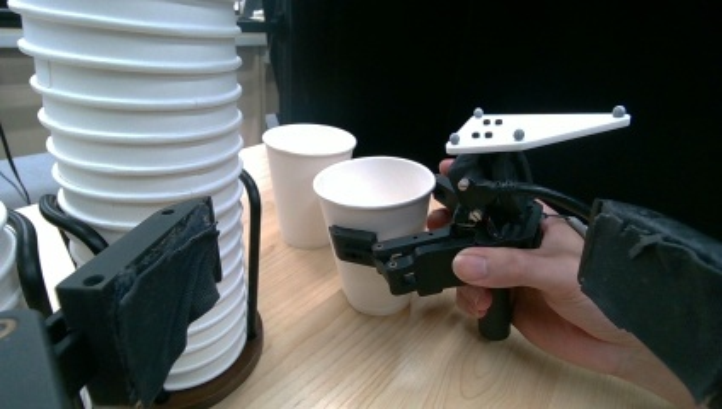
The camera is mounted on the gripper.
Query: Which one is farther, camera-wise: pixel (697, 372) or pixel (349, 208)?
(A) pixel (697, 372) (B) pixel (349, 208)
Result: B
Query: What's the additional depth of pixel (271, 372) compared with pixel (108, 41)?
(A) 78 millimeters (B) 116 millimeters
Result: B
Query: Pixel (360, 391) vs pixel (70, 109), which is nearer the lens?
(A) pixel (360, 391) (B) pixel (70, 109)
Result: B
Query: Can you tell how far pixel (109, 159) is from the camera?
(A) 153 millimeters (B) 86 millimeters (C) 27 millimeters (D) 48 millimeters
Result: A
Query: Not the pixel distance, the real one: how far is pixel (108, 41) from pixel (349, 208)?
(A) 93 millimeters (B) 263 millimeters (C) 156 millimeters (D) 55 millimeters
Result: C
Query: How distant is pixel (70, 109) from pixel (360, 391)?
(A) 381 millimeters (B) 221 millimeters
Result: B
